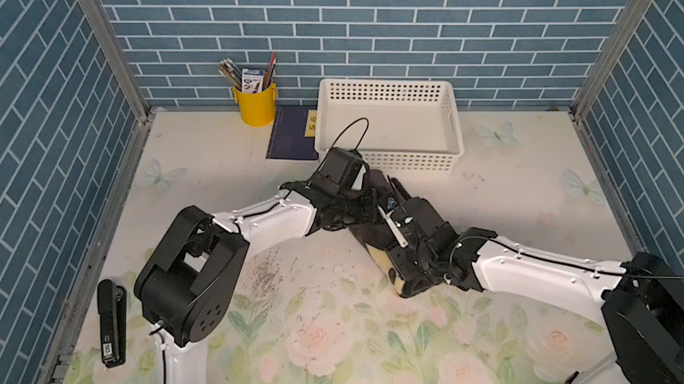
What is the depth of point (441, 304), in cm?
89.9
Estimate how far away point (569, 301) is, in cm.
51.8
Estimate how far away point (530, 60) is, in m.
1.158
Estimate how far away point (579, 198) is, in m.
1.071
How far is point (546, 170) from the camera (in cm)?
111.2
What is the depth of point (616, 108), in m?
1.128
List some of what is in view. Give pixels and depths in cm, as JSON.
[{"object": "yellow metal pencil bucket", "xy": [257, 109], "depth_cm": 116.5}, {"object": "red pencil", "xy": [272, 60], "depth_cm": 112.8}, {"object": "bundle of pencils", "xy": [226, 67], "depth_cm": 107.4}, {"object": "white blue pencil box", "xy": [252, 80], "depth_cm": 107.0}, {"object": "dark blue book", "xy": [290, 120], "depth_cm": 119.7}]
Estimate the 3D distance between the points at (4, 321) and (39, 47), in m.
0.483
